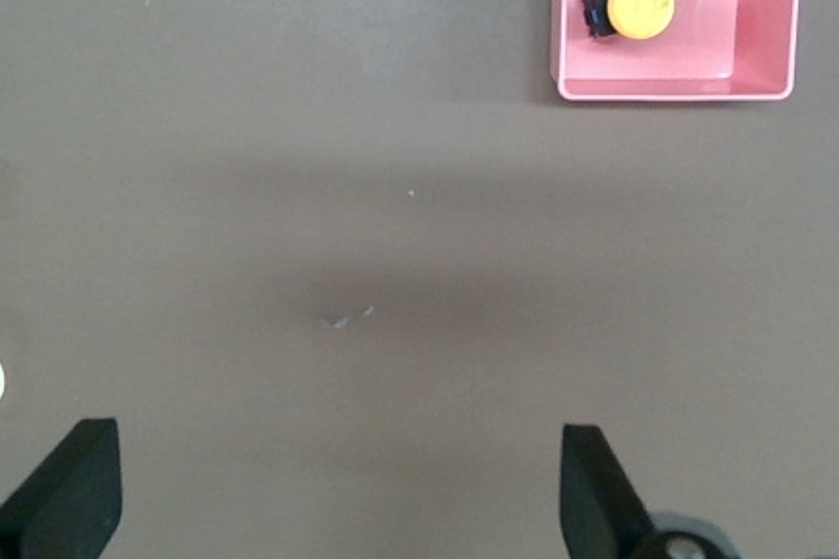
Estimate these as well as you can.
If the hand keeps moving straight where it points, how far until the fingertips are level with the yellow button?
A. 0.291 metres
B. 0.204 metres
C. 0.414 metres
A. 0.291 metres
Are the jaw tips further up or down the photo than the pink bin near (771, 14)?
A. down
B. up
A. down
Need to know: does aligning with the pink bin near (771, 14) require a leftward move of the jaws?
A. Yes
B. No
B. No
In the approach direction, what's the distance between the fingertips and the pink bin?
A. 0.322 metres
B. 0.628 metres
A. 0.322 metres
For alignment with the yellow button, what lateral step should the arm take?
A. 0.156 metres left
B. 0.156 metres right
B. 0.156 metres right
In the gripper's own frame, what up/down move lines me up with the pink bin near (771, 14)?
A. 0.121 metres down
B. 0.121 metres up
B. 0.121 metres up
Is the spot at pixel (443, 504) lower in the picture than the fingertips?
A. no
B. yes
B. yes
